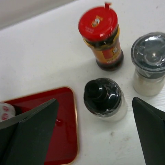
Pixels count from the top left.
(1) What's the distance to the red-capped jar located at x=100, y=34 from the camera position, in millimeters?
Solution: Around 207 millimeters.
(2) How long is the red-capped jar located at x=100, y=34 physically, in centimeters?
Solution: Roughly 12.8 centimeters.
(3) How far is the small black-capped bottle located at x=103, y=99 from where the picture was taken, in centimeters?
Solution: Estimated at 18.6 centimeters.
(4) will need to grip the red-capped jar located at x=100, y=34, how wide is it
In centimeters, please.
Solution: It measures about 6.0 centimeters.
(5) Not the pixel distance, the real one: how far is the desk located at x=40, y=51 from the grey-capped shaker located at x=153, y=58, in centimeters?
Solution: approx 34.8 centimeters
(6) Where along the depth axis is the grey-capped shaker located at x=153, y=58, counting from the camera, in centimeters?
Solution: The camera is 17.5 centimeters from the grey-capped shaker located at x=153, y=58.
